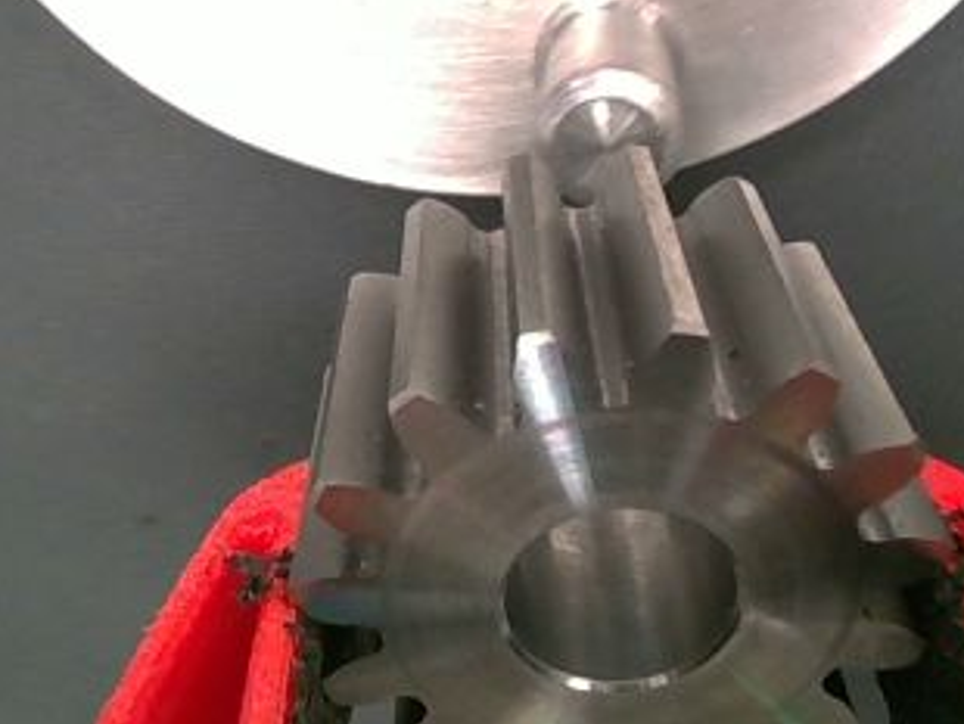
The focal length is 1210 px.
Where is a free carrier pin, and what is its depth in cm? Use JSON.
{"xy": [598, 76], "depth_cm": 12.4}
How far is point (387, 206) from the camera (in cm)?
15.9
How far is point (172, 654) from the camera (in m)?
0.073
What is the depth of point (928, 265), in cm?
15.8
